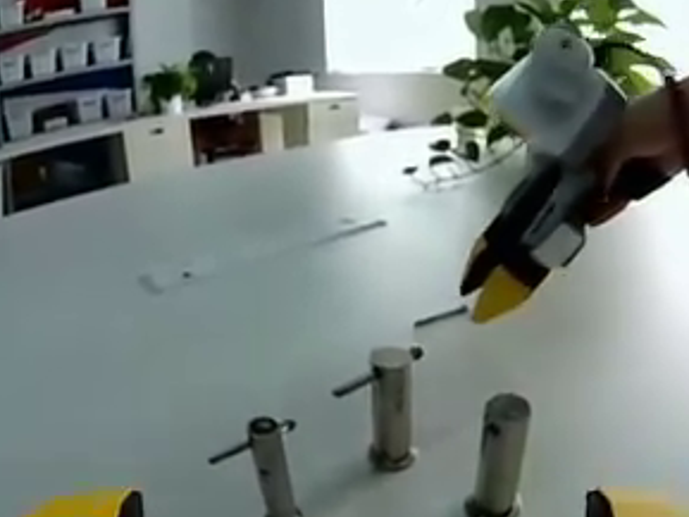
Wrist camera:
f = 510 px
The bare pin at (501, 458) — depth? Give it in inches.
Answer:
7.4 inches
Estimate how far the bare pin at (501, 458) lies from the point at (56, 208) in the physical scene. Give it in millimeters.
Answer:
923 millimeters
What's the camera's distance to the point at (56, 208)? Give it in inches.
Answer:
33.5 inches
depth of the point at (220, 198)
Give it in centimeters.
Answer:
79.2 centimeters
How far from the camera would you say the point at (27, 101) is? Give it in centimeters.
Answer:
402.9 centimeters
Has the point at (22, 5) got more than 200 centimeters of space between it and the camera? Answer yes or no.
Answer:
yes
